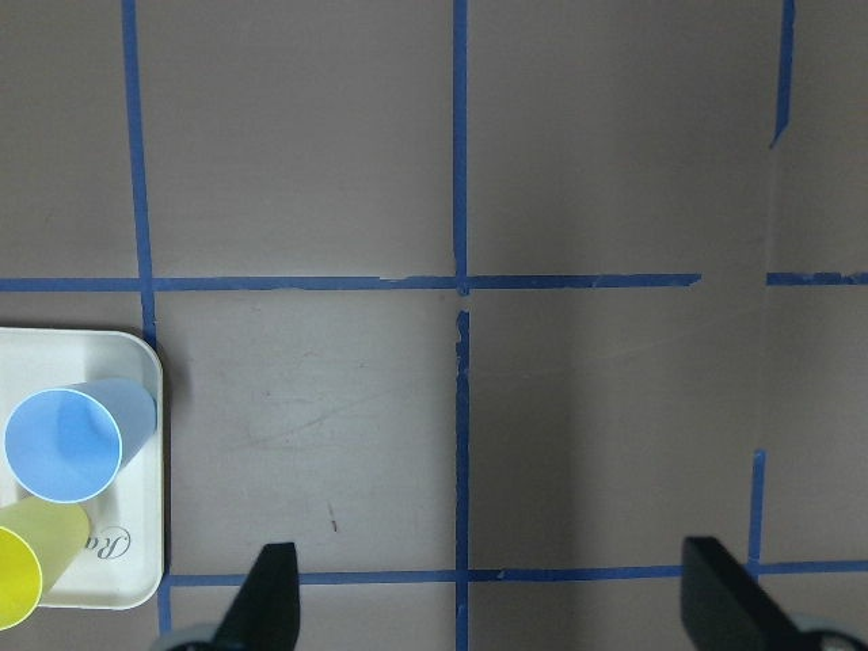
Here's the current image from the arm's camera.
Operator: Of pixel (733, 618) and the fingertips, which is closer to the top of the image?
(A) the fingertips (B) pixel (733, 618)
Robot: A
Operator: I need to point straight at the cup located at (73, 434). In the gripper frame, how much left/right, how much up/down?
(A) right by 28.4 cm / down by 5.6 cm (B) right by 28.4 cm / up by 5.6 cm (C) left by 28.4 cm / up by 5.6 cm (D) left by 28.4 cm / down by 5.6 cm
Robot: D
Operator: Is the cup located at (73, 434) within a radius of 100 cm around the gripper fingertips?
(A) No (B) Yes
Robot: B
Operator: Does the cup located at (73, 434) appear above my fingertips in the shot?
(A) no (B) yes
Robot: B
